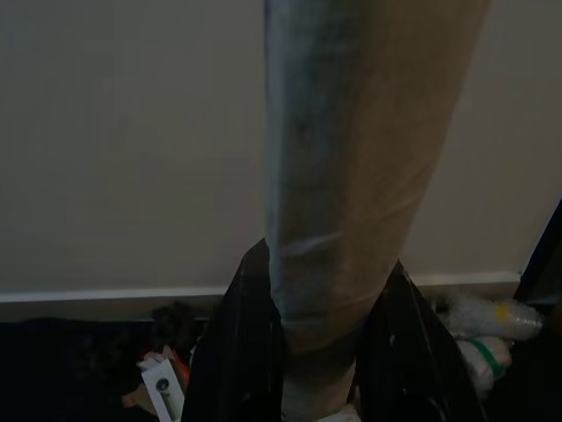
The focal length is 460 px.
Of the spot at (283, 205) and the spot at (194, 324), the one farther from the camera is the spot at (194, 324).
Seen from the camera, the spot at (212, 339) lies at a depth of 0.07m.
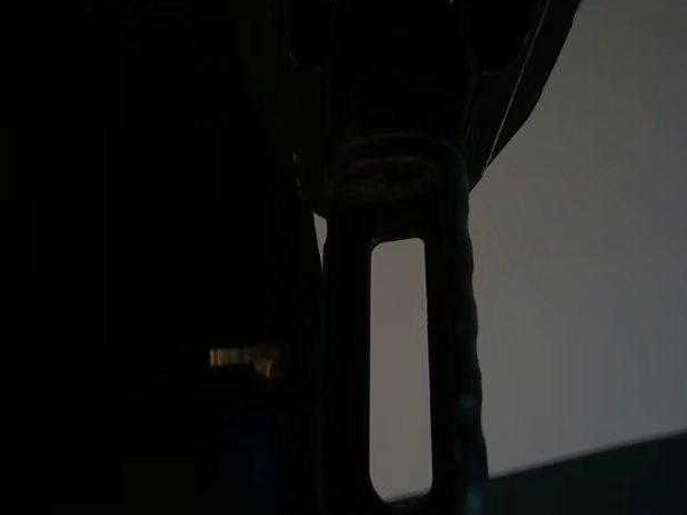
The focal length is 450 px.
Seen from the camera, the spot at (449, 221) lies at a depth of 0.06m.
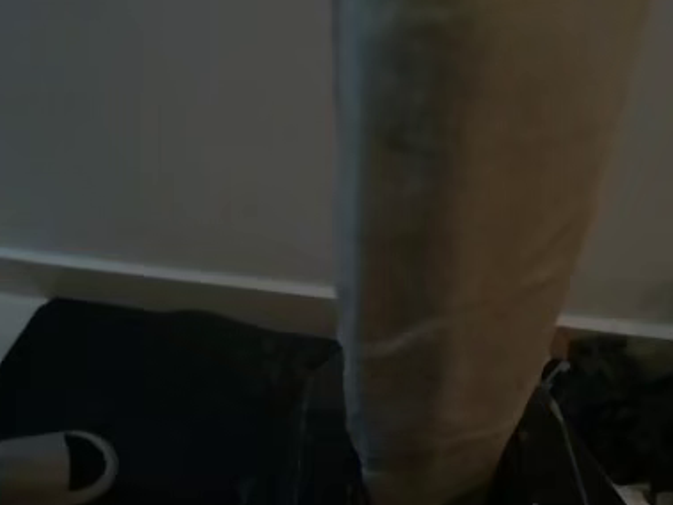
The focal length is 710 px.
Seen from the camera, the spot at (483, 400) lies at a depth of 0.06m.
